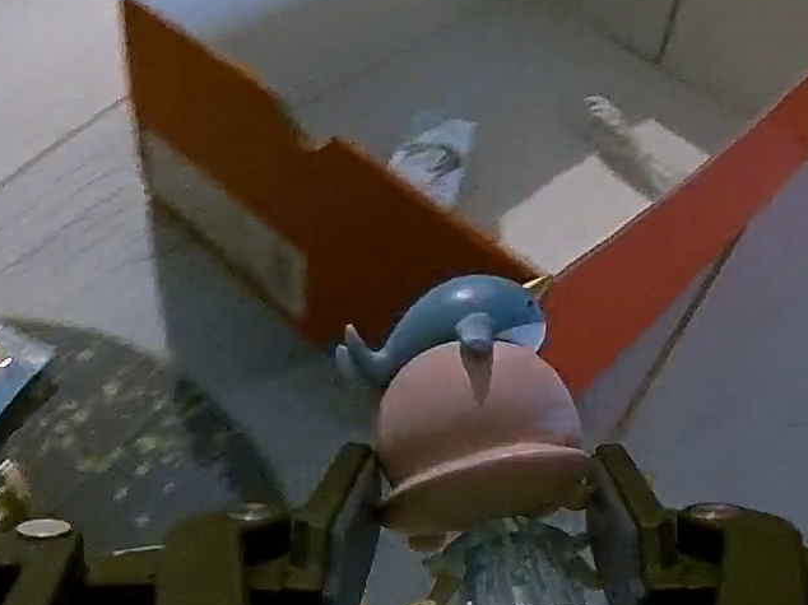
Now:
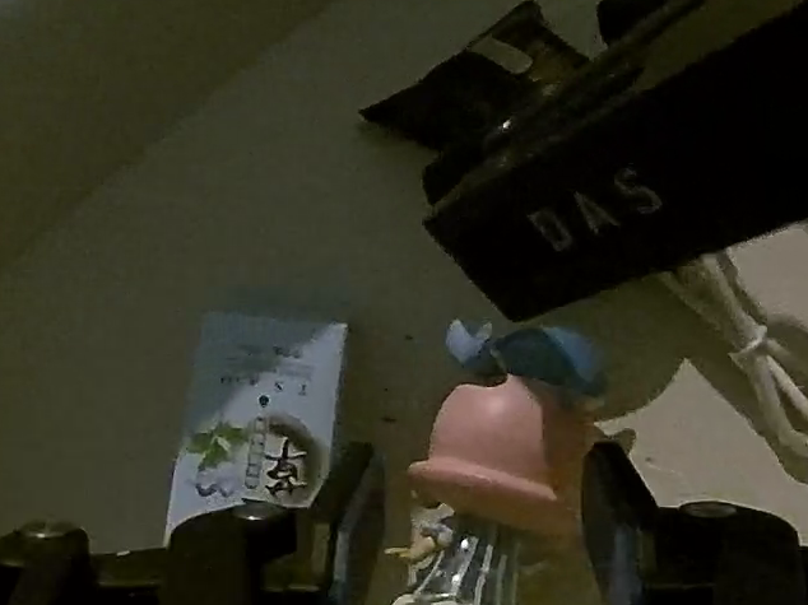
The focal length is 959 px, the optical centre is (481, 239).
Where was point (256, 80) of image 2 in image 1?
[390, 71]
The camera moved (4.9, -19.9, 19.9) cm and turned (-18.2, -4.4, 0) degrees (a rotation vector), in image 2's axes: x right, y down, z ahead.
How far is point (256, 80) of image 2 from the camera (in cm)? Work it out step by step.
Same point in image 1: (390, 71)
Lens distortion: small
With the camera's turn undone = (390, 71) rotated by (18.2, 4.4, 0) degrees = (458, -272)
Parallax in y = -272 − 80 = -352 px
Pixels from centre = -272 − 239 = -511 px
Depth = (focal length × move down − pixels from centre × move ahead) ÷ parallax = (959 × (-19.9) − (-511) × 19.9) ÷ (-352) = (-19084.1 − (-10168.9)) ÷ (-352) = -8915.2 ÷ (-352) = 25.3 cm
